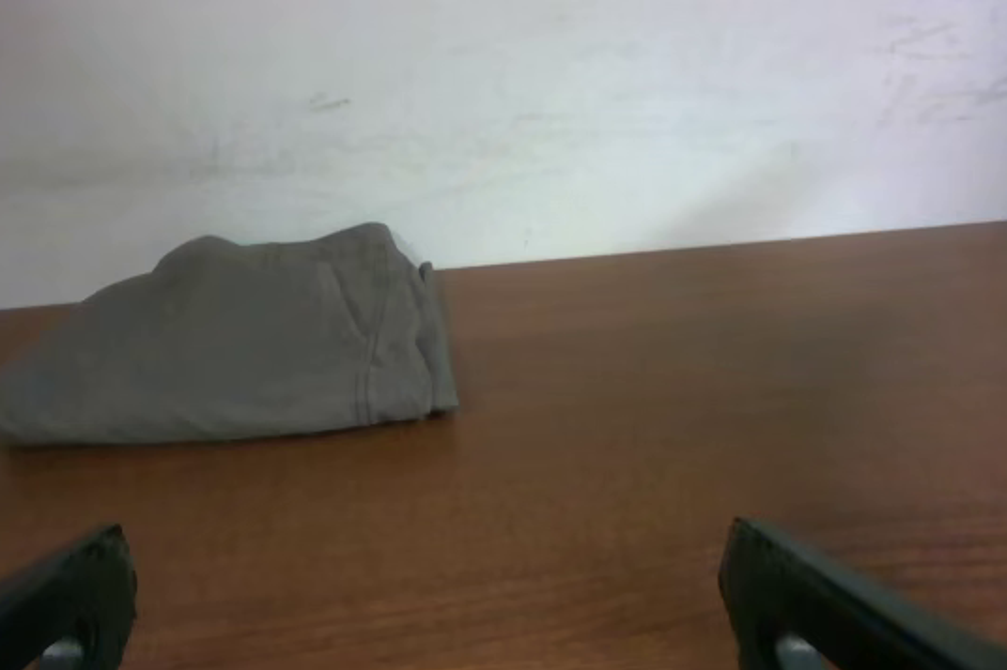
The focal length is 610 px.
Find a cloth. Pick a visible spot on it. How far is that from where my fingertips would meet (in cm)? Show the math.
Where the fingertips would meet: at (425, 555), depth ≈ 9.5 cm
Cloth: at (265, 338), depth ≈ 46.2 cm
Ahead = object depth - fingertip depth = 46.2 - 9.5 = 36.7 cm
Right of the fingertips ≈ -12.4 cm
Down from the fingertips ≈ -3.5 cm
Straight-line distance = √(ahead² + right² + down²) = √(36.7² + (-12.4)² + (-3.5)²) = 38.9 cm
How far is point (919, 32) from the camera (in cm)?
56.5
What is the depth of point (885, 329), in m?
0.483
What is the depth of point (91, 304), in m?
0.504
